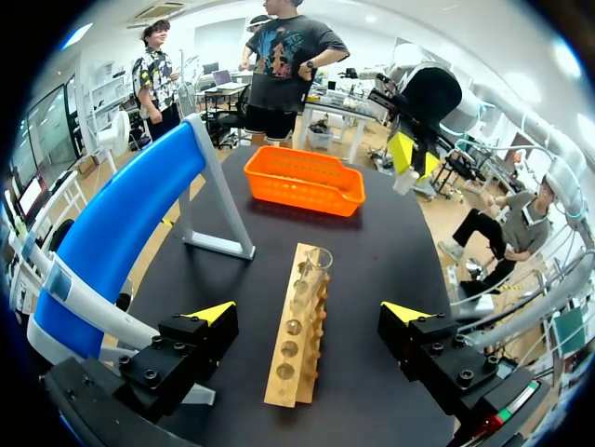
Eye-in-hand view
How far is the spot at pixel (162, 293) from me, looking through this camera? (Unit: cm) Say it as you would aloud.
thirty centimetres
How far is the spot at pixel (457, 264) from me, looking through this camera? (Unit: cm) Say it as you would aloud.
one hundred forty-seven centimetres
How far is the spot at pixel (430, 308) from me, looking through this camera? (Unit: cm) Say it as you would aloud.
thirty-six centimetres
